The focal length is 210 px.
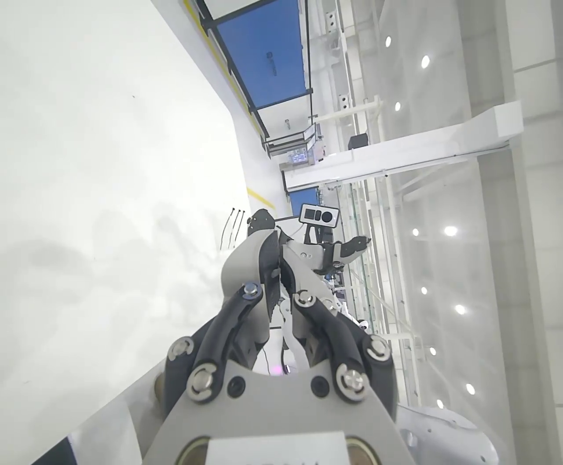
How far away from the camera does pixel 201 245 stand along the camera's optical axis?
1.243 feet

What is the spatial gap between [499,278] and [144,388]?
14.826 feet

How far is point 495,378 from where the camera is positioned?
312.3 cm

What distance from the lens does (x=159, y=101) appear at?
323 millimetres

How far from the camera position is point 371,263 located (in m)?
5.35

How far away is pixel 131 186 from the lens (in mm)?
249

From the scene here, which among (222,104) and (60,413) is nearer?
(60,413)

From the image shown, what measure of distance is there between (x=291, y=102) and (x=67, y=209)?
3432 millimetres

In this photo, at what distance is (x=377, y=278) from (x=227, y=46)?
543.6 cm

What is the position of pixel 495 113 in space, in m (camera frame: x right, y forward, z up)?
(2.920, 2.554, 1.782)

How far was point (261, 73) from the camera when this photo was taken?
2270 mm

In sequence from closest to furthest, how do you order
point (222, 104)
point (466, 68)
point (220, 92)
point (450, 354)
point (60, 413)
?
1. point (60, 413)
2. point (222, 104)
3. point (220, 92)
4. point (466, 68)
5. point (450, 354)

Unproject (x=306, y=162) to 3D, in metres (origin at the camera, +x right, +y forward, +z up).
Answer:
(0.681, 4.729, 1.988)

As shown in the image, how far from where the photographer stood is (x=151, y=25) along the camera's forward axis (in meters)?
0.32

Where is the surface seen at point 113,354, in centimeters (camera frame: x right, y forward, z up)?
(-16.7, 19.8, -11.0)

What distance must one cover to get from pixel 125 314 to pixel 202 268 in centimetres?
15.8

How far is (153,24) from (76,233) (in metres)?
0.39

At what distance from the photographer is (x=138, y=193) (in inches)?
10.16

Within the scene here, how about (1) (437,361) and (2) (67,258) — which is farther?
(1) (437,361)

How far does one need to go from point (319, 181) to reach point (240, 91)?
8.629 ft

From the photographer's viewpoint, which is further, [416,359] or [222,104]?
[416,359]

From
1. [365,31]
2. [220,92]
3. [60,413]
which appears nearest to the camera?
[60,413]

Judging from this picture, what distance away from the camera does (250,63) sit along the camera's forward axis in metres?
2.12
